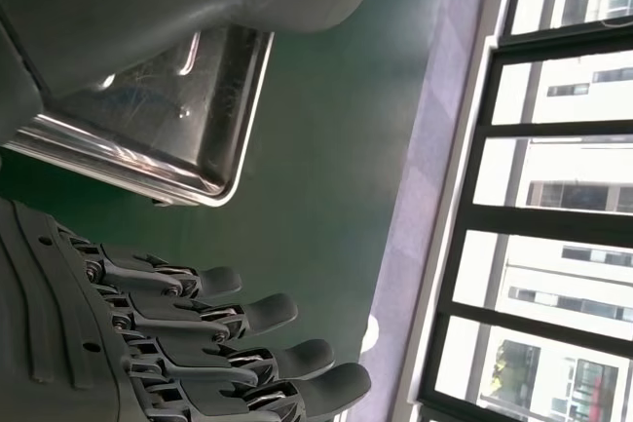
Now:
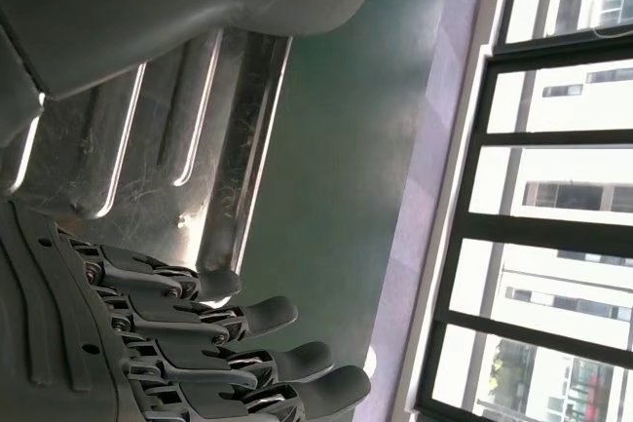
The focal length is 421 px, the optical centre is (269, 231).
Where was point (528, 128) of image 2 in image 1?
[534, 119]
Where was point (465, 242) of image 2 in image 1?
[469, 233]
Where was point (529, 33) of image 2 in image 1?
[535, 26]
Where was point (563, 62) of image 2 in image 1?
[570, 53]
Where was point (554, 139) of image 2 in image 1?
[560, 131]
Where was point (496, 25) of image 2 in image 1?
[501, 16]
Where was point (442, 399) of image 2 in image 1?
[445, 391]
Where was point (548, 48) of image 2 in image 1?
[555, 39]
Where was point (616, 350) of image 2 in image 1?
[622, 341]
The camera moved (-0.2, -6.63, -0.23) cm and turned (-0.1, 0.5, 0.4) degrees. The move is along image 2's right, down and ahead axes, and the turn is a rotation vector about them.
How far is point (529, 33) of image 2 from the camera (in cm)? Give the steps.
In image 1: (535, 26)
Lens distortion: small
Without the rotation = (535, 26) rotated by (0.1, -0.5, -0.4) degrees = (529, 24)
Shift in y = 24 - 33 = -9 px, too small to triangulate
Depth ~ 279.8 cm
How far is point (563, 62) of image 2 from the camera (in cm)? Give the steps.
In image 1: (570, 53)
Lens distortion: small
Without the rotation = (570, 53) rotated by (0.1, -0.5, -0.4) degrees = (563, 51)
Shift in y = 51 - 62 = -11 px
Pixels from centre = 51 - 231 = -180 px
Depth = (focal length * move down - pixels from centre * move ahead) / shift = (421 * (-6.63) - (-180) * (-0.23)) / (-11) = (-2791.23 - 41.4) / (-11) = -2832.63 / (-11) = 257.5 cm
